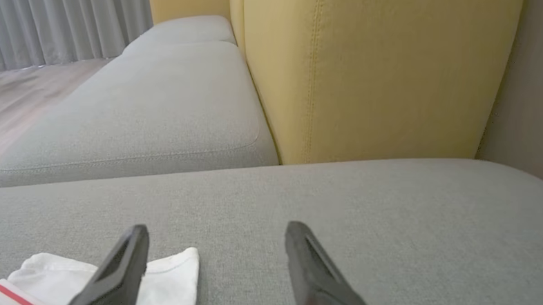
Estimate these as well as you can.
Please determine how far apart the yellow backrest seen at 371,34 and pixel 508,199 are. Measure in mm. Roughly is fine.
Answer:
around 261mm
In terms of distance from the camera, does pixel 432,218 exceed the yellow backrest seen at 371,34? (Y/N)
Answer:
N
How far from pixel 130,29 is pixel 63,185 in mm? Roughly is fine.
Answer:
around 3532mm
Distance from camera to pixel 484,198: does it exceed 170mm? (Y/N)
Answer:
Y
